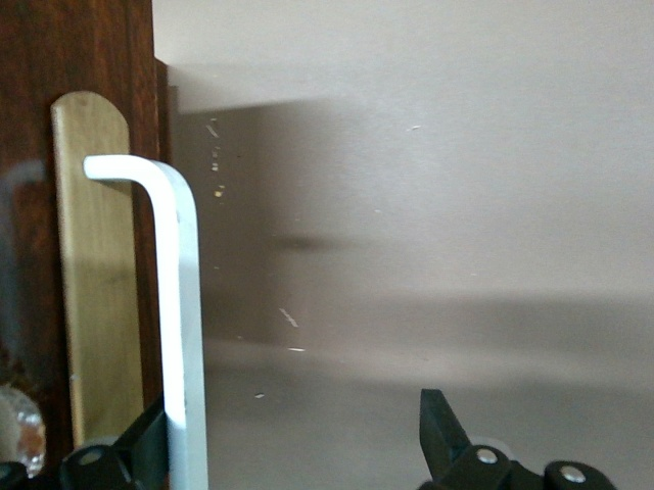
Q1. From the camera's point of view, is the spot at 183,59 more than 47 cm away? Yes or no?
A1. No

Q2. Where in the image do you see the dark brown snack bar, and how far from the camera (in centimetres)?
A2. No dark brown snack bar in this image

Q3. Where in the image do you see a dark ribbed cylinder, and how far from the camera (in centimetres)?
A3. Dark ribbed cylinder not visible

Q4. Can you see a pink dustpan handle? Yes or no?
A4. No

